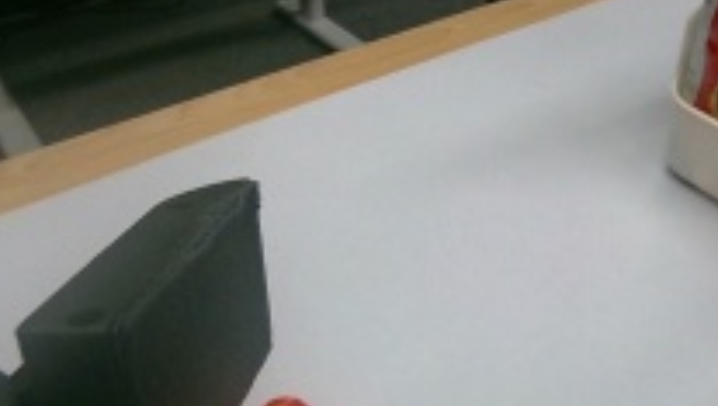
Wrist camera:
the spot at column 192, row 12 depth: 217.3 centimetres
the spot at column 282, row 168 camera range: 43.4 centimetres
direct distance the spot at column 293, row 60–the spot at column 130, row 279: 190.7 centimetres
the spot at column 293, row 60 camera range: 194.7 centimetres
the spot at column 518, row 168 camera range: 42.8 centimetres
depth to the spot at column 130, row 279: 7.9 centimetres
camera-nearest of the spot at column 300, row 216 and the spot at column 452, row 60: The spot at column 300, row 216
